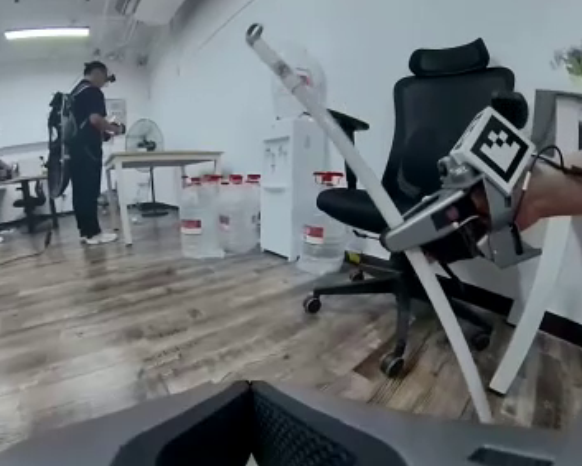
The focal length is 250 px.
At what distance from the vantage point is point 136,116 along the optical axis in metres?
4.510

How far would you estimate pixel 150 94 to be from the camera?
437.6cm

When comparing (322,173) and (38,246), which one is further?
(38,246)

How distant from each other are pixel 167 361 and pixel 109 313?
1.410 feet

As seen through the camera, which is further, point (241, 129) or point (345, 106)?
point (241, 129)

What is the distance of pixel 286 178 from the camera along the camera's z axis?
58.38 inches

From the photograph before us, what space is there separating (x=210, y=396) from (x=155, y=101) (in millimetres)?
5492

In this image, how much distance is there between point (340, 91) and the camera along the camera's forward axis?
1460 mm

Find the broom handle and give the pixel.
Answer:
(361,168)

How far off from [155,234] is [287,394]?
8.306 ft

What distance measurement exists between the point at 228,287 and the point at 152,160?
4.758 ft

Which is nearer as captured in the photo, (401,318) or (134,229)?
(401,318)

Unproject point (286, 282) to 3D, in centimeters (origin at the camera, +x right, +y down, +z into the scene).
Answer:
(-2.2, 24.7, 123.6)

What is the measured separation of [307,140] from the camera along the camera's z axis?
1483mm

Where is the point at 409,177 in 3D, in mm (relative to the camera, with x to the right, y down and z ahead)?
(495, -237, 1020)

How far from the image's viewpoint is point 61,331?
2.091 feet

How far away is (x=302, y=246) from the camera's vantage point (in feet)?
4.736

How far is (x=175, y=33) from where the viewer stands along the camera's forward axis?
3.175 metres
